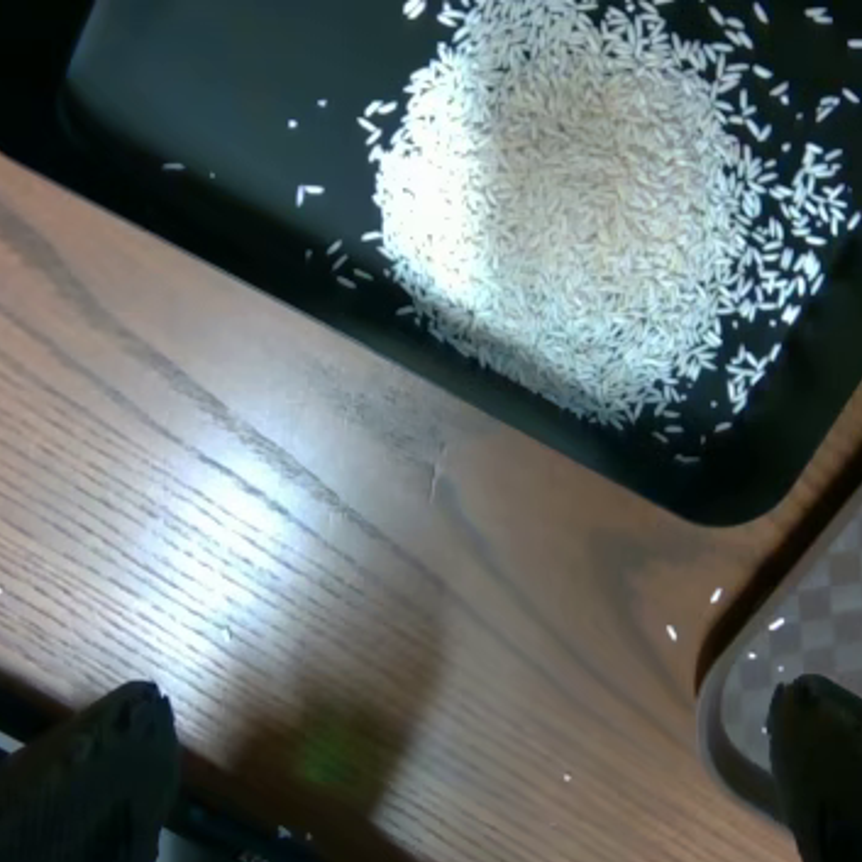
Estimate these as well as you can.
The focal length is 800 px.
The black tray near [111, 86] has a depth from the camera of 248 millimeters.
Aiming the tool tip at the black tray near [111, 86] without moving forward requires 112 millimeters to the left and 63 millimeters up.
